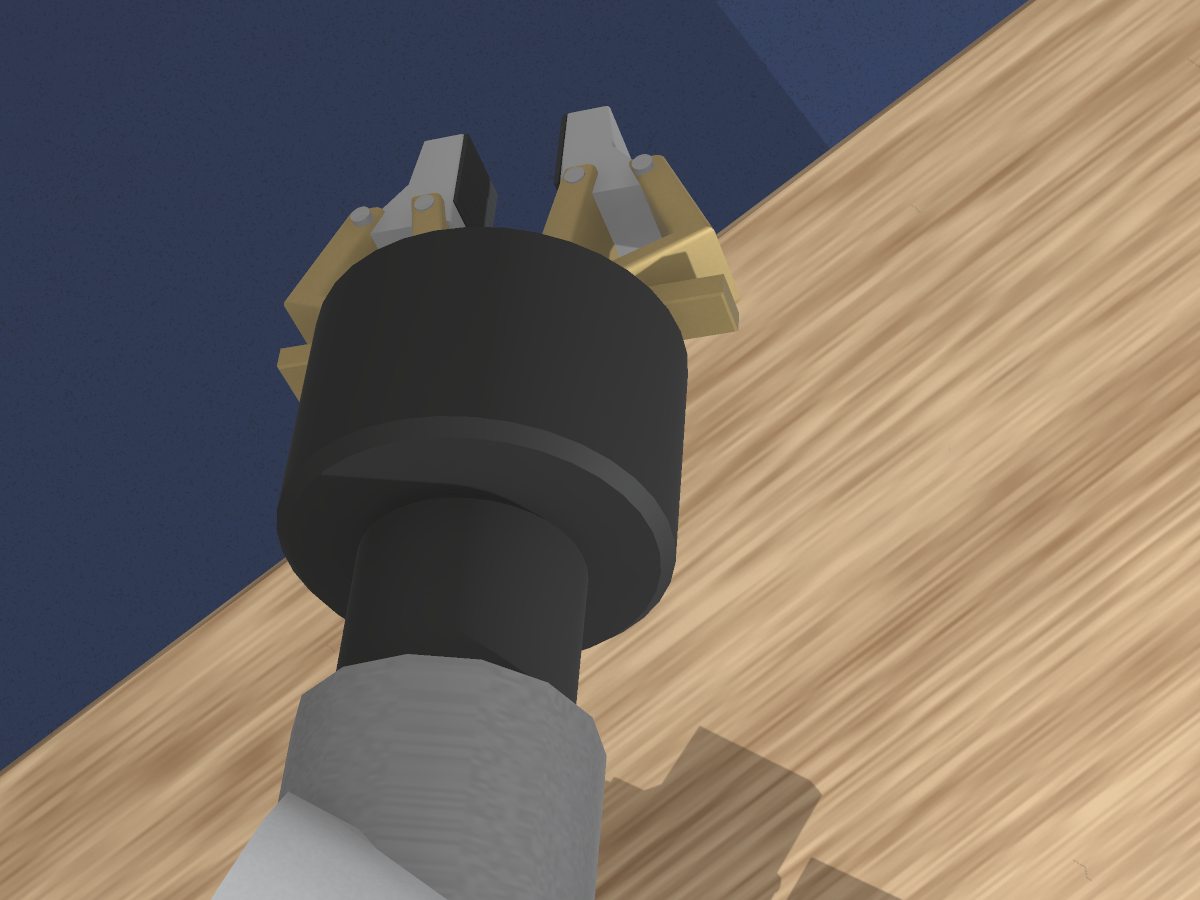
* **nearer item, point (280, 810) vs point (6, 653):** point (280, 810)
* **point (658, 609) range from camera:** 859 millimeters
* **true distance point (6, 653) to point (658, 609):** 848 millimeters
* **point (412, 819) depth (from camera):** 363 millimeters
* **measured depth of point (813, 89):** 1611 millimeters
